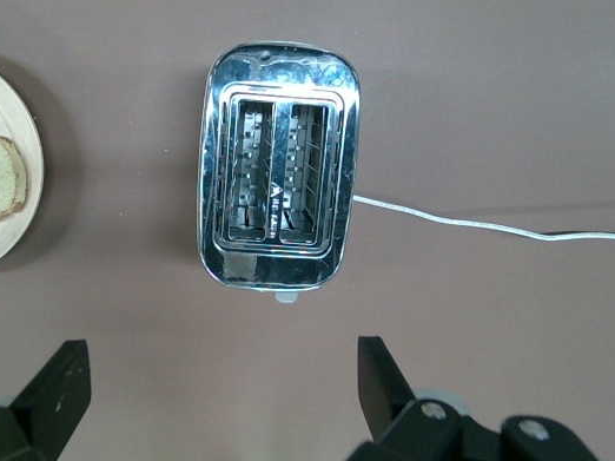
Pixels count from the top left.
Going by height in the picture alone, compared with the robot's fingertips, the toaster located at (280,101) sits higher.
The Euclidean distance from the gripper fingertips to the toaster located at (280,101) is 30.7 cm.
